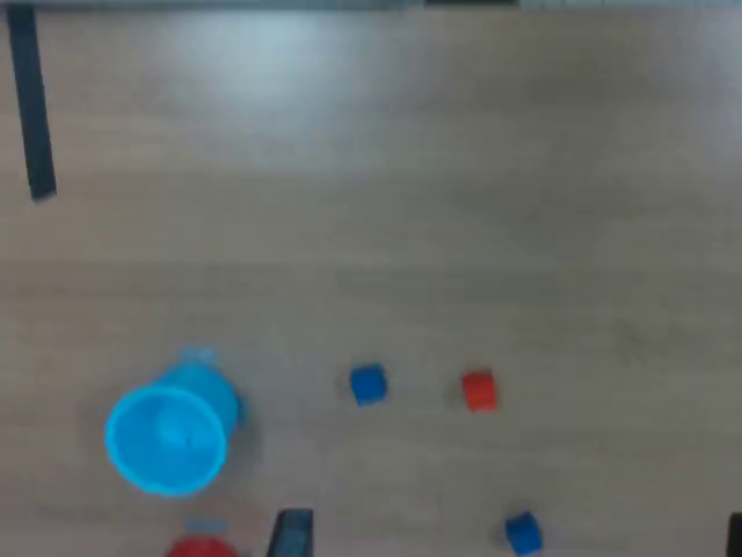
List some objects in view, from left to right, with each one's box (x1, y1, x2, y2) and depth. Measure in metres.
- black tape strip: [7, 5, 57, 201]; 0.603 m
- blue cup: [106, 361, 240, 497]; 0.657 m
- blue cube: [350, 363, 387, 406]; 0.608 m
- red cube: [461, 370, 497, 412]; 0.603 m
- blue cube: [505, 512, 543, 556]; 0.641 m

